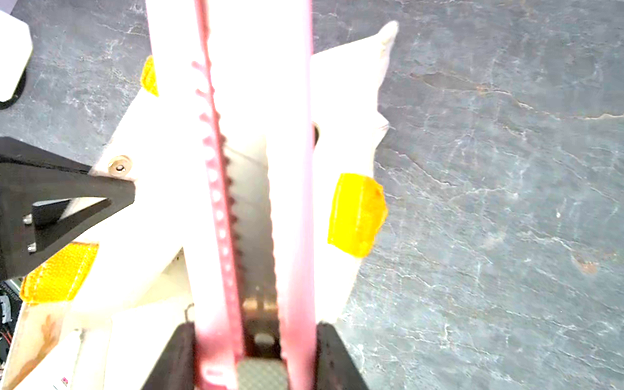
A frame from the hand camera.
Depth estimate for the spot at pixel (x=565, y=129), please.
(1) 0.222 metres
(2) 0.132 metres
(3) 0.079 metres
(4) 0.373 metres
(4)
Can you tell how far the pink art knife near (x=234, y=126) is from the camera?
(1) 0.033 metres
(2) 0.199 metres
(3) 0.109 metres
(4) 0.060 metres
(4)
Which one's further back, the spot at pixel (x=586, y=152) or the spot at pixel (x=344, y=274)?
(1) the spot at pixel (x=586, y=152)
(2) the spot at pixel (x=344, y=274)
(1)
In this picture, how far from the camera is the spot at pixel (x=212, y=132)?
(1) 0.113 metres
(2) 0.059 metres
(2)
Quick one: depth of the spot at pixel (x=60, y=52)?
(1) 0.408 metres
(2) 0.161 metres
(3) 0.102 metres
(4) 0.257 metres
(1)
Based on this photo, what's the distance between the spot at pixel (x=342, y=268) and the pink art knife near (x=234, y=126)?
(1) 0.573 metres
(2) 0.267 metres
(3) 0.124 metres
(3)
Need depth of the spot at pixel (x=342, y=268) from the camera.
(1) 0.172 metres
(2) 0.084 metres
(1)
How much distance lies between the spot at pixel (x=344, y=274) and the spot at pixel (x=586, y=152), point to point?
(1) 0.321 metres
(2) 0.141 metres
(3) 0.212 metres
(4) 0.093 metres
(1)
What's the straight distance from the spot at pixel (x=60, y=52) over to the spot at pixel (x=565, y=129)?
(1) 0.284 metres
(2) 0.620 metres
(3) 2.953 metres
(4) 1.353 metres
(2)
